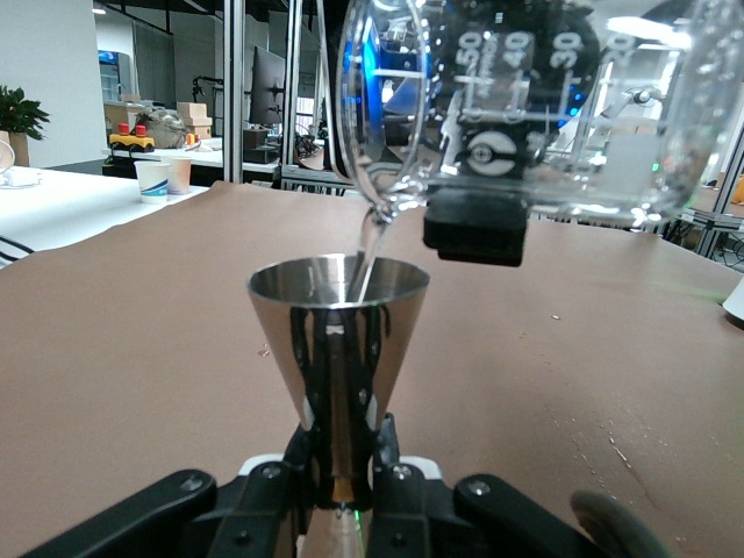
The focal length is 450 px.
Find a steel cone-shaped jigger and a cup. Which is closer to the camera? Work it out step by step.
Steel cone-shaped jigger: at (340, 349), depth ≈ 11.2 cm
Cup: at (179, 173), depth ≈ 106.0 cm
Depths: 11.2 < 106.0
Closer to the camera: steel cone-shaped jigger
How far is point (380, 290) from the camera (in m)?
0.136
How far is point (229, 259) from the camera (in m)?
0.652
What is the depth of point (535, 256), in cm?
86.4
